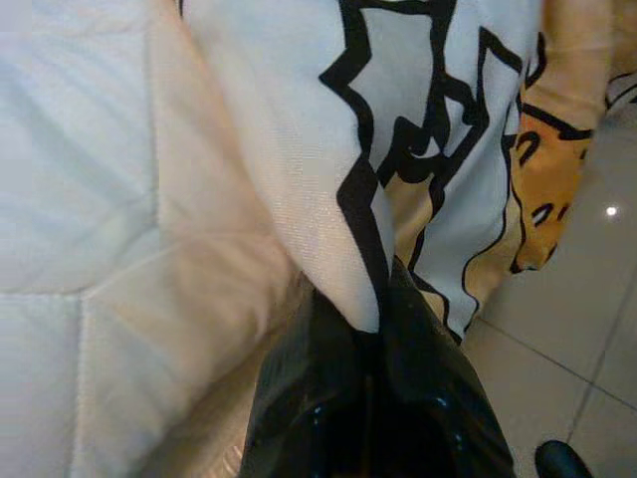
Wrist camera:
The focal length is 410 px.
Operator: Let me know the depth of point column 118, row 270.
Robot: roughly 4.9in
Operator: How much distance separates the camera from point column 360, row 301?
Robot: roughly 2.6in
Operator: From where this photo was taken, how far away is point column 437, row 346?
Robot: roughly 2.5in
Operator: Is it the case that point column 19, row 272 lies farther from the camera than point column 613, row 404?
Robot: nope
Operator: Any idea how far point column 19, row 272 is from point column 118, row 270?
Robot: roughly 1.1in
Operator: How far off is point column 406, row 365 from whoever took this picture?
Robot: roughly 2.4in
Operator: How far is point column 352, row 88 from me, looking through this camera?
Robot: roughly 3.1in
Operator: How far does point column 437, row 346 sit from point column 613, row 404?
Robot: roughly 31.2in
